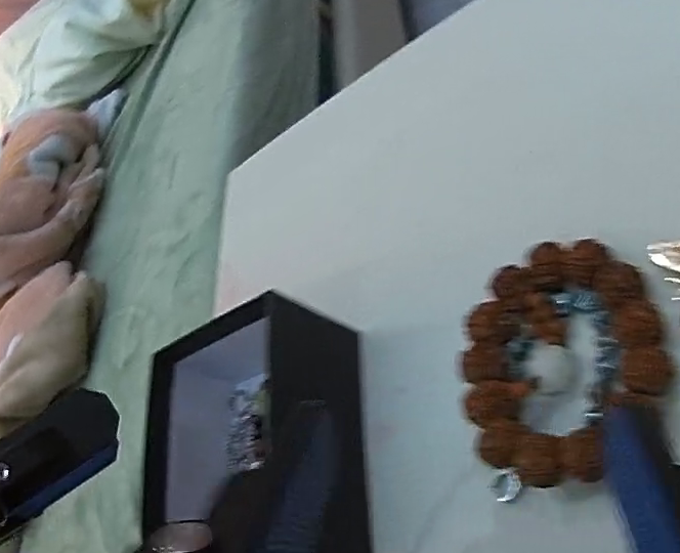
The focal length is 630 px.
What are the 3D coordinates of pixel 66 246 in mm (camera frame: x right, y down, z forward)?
(-311, -31, 664)

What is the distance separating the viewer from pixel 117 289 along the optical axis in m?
0.573

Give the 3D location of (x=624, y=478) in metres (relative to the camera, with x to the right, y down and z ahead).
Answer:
(0.046, 0.034, 0.094)

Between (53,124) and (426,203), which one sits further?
(53,124)

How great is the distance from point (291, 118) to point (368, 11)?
1.304 feet

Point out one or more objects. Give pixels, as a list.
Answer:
- small metal ring (508, 484)

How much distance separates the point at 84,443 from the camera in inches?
6.42

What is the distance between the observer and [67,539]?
489 mm

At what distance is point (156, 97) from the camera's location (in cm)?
72.5

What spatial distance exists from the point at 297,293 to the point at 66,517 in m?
0.336

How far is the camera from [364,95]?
39.2 cm

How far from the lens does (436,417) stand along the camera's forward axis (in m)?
0.260

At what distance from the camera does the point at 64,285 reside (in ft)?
1.865

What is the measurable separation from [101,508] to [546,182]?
410 mm

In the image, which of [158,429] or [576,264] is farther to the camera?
[158,429]

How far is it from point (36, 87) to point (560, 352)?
0.942 m

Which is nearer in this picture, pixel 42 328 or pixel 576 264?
pixel 576 264

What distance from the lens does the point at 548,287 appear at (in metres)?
0.230
